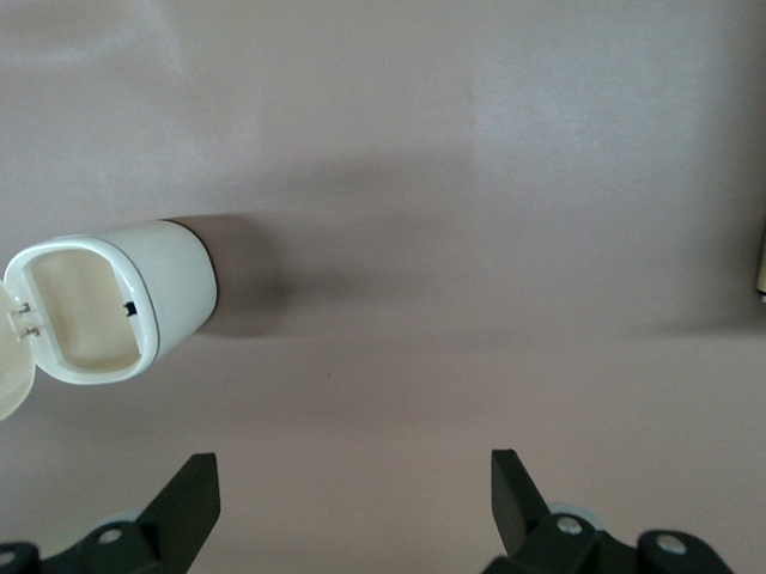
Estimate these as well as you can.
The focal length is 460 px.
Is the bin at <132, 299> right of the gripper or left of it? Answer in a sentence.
The lateral correction needed for the bin at <132, 299> is to the left.
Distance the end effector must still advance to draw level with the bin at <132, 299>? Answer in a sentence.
The forward offset of the bin at <132, 299> from the gripper's fingertips along the gripper's pointing direction is 22.9 centimeters.
